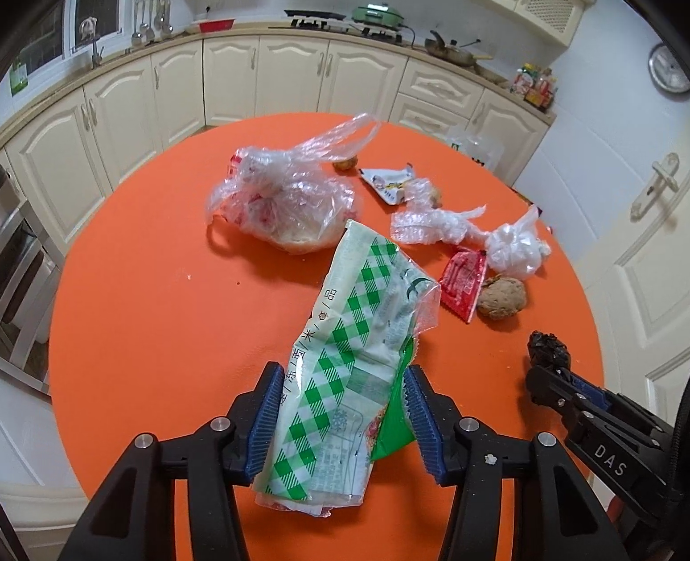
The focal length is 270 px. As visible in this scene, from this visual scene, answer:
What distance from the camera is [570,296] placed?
0.27 metres

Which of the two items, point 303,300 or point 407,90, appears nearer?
point 303,300

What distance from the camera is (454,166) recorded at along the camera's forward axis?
0.38 m

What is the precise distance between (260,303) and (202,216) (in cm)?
11.2

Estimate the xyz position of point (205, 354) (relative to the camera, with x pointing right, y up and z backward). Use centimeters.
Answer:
(-9.1, -4.6, -16.0)

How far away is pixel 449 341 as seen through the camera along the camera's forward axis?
0.657 ft

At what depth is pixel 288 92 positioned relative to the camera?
4.521 feet

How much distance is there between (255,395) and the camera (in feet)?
0.28

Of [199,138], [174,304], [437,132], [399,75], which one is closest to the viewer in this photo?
[174,304]

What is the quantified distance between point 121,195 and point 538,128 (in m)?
1.73

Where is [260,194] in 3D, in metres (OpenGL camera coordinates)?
(-0.059, 0.061, -0.185)

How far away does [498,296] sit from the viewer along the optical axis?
0.21 metres

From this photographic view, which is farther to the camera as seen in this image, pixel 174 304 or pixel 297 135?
pixel 297 135

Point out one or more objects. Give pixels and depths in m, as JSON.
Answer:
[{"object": "green-checked wrapper", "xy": [351, 345], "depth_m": 0.121}]

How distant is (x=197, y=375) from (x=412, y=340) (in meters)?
0.13

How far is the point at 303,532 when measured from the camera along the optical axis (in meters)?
0.11

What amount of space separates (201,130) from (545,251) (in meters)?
2.12

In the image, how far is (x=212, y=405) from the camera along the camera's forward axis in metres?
0.14
